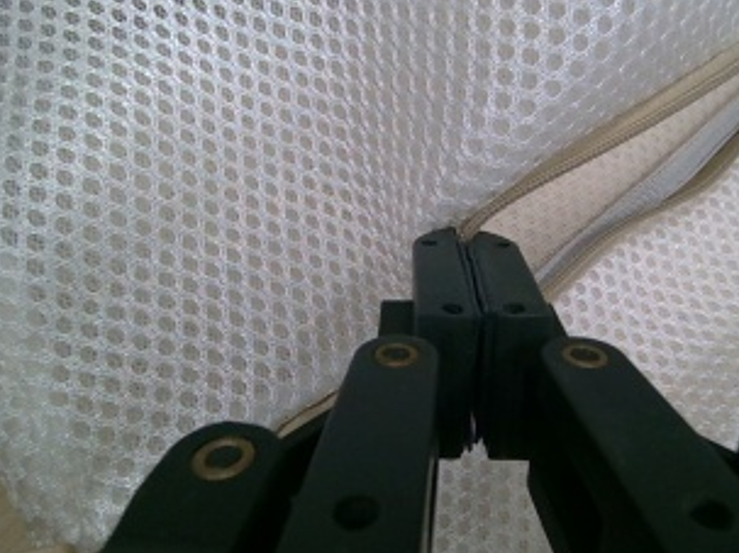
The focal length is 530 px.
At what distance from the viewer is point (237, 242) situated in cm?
11.3

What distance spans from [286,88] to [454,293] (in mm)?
67

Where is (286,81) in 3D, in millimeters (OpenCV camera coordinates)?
(-19, -45, 124)

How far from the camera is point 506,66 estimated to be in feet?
0.371

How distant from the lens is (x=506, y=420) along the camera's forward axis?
3.18 inches

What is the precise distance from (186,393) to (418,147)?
7.0 centimetres

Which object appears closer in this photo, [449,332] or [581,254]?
[449,332]

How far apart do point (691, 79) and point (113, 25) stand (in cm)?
13.7

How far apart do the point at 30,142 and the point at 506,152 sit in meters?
0.095

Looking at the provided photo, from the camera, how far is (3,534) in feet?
0.370

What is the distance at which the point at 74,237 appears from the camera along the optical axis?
0.107m

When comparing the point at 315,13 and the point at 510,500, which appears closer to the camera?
the point at 510,500

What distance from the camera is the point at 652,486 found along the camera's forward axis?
5.1 cm

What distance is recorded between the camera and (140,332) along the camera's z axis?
106mm

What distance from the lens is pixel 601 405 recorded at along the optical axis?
0.207ft

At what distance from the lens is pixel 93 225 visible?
108mm

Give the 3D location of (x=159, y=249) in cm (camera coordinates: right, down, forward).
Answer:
(-4.1, -0.5, 11.0)

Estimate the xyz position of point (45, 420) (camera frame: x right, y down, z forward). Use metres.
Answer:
(-0.057, 0.025, 0.100)

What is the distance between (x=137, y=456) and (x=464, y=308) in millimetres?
66

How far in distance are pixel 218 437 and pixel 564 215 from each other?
0.090 m

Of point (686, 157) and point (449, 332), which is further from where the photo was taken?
point (686, 157)
